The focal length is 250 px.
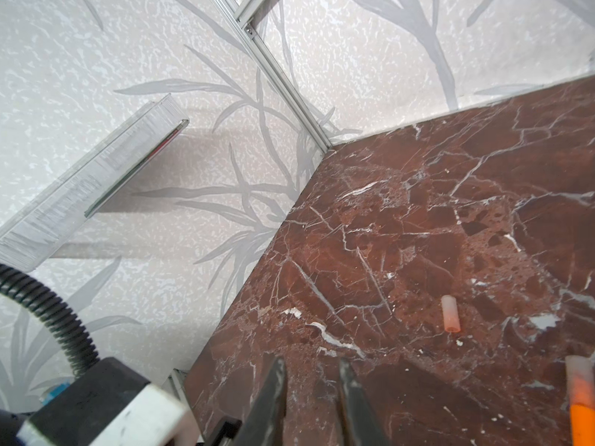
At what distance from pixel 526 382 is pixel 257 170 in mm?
657

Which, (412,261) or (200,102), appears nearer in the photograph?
(412,261)

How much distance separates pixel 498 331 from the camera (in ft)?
0.825

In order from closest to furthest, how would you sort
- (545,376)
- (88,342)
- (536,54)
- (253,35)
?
(88,342)
(545,376)
(536,54)
(253,35)

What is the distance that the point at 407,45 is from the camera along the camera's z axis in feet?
1.636

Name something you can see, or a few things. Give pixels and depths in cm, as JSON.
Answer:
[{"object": "loose cap", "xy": [451, 313], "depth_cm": 28.0}]

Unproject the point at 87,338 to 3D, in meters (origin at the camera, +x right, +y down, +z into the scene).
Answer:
(-0.098, 0.051, 0.121)

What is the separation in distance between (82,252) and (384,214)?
592 mm

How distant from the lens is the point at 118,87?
532 millimetres

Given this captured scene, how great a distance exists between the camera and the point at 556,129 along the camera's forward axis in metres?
0.339

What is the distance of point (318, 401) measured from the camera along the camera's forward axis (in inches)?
2.72

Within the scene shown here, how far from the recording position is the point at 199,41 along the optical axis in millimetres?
617

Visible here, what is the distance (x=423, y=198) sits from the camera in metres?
0.424

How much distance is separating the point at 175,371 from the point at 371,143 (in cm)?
71.2

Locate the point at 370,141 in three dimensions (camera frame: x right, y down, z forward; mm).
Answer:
(192, -200, 653)

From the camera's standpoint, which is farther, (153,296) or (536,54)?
(153,296)

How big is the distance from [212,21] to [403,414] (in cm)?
81.8

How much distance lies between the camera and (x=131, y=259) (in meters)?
0.559
